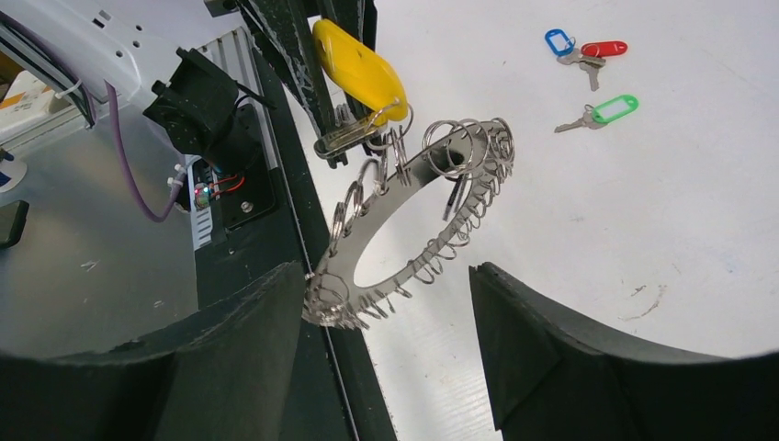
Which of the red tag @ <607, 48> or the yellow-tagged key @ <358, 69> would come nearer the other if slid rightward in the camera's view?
the yellow-tagged key
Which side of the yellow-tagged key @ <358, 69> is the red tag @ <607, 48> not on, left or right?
left
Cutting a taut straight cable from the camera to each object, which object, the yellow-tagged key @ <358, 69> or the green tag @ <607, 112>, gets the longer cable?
the green tag
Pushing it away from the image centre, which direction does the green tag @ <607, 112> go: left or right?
right
